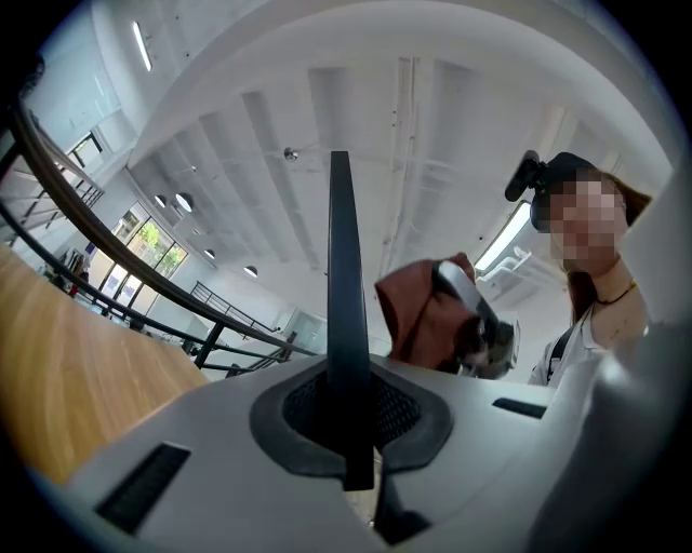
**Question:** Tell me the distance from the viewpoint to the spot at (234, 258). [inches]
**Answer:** The camera is 266.7in from the spot at (234, 258).

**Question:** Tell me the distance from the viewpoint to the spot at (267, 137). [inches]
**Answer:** The camera is 101.3in from the spot at (267, 137).

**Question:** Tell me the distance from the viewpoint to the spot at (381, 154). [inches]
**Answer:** The camera is 83.2in from the spot at (381, 154).

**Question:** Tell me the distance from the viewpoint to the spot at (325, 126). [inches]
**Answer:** The camera is 80.2in from the spot at (325, 126).

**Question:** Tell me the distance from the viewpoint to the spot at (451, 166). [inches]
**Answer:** The camera is 69.3in from the spot at (451, 166).

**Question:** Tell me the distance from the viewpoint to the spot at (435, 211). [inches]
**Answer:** The camera is 95.6in from the spot at (435, 211).

